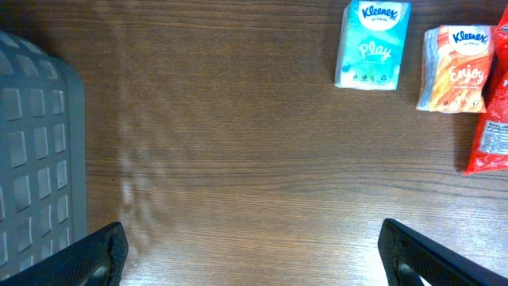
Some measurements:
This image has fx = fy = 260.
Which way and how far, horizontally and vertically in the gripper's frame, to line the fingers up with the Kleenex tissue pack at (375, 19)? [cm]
10.6 centimeters to the right and 7.1 centimeters up

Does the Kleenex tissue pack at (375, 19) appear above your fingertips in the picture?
yes

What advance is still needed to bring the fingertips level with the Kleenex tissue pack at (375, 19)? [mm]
about 181 millimeters

